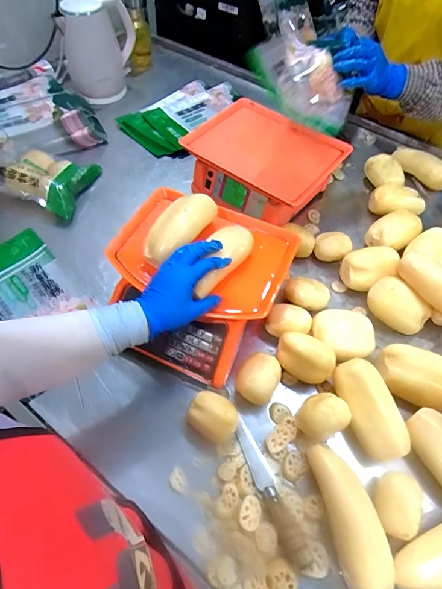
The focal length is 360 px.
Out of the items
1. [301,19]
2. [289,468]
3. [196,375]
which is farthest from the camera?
[301,19]

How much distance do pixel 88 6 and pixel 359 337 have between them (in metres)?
1.031

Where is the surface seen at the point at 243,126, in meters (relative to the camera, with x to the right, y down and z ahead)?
(0.051, -0.376, 0.812)

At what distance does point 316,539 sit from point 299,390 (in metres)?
0.208

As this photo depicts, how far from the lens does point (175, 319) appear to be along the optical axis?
0.512 meters

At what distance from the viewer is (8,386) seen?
0.416m

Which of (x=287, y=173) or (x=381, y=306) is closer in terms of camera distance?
(x=381, y=306)

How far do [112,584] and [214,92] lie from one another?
3.884 feet

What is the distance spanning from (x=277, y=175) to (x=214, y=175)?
148 mm

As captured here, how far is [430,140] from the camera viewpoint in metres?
0.976

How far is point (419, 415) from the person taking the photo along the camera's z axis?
0.544m

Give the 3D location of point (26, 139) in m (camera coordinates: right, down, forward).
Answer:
(-0.473, -0.378, 0.885)

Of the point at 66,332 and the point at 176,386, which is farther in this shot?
the point at 176,386

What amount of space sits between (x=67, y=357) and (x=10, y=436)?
0.684 feet

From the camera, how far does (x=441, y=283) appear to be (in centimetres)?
61.5

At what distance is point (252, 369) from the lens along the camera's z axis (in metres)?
0.570

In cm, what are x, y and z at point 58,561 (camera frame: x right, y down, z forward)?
(-9.1, 14.9, 20.3)

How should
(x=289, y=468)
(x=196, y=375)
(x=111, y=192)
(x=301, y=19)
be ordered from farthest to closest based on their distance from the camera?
(x=301, y=19) > (x=111, y=192) > (x=196, y=375) > (x=289, y=468)

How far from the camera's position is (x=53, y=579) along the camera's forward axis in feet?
0.639

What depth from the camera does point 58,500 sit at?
0.227 metres

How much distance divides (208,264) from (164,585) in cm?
38.1

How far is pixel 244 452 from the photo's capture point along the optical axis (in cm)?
54.0

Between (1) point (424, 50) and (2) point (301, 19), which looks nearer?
(1) point (424, 50)
